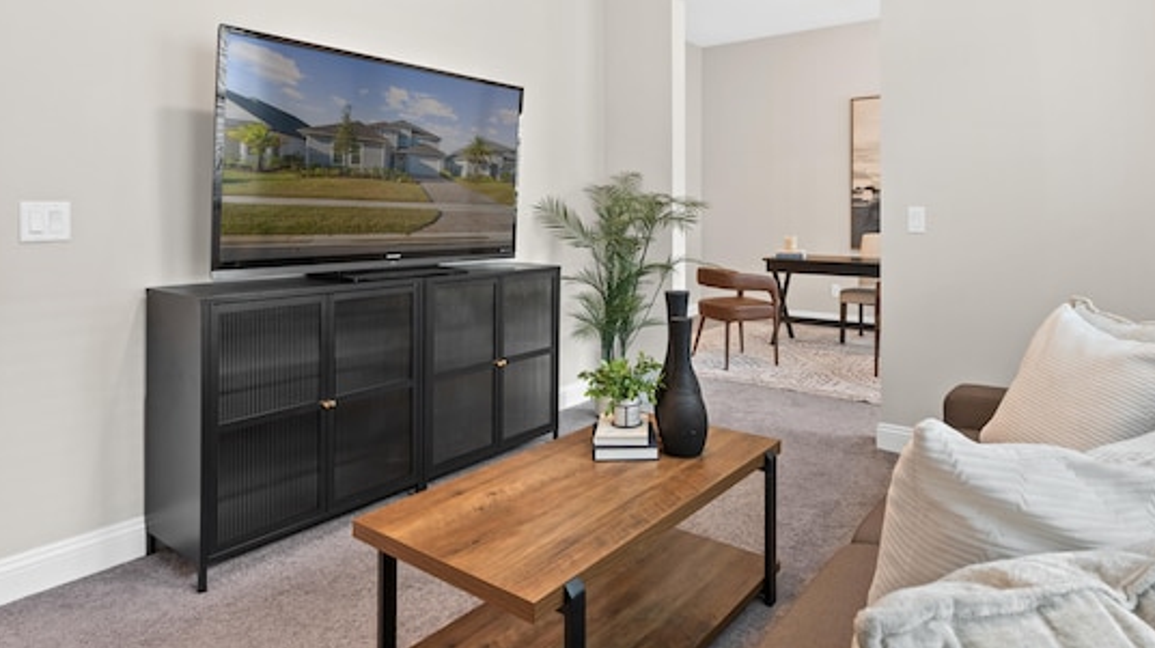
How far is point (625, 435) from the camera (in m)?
1.969
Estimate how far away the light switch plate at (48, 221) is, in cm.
212.3
